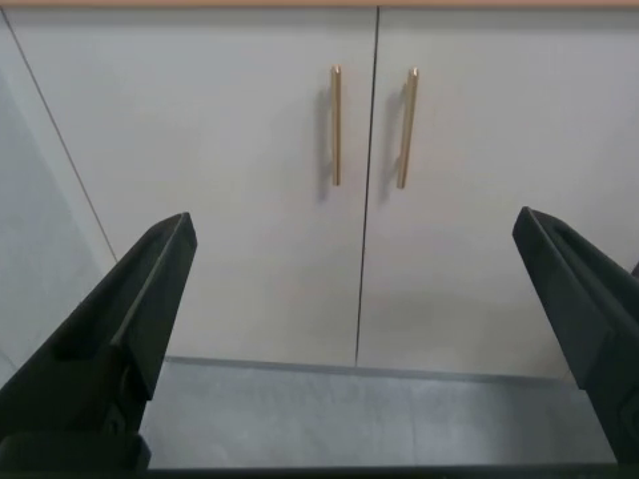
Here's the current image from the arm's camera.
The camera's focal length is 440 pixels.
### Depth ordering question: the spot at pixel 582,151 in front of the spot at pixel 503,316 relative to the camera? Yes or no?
Yes.

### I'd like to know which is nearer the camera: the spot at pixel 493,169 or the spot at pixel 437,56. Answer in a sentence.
The nearer to the camera, of the spot at pixel 493,169 and the spot at pixel 437,56, is the spot at pixel 437,56.

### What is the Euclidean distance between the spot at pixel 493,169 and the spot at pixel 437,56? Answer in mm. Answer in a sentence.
The distance of the spot at pixel 493,169 from the spot at pixel 437,56 is about 161 millimeters.

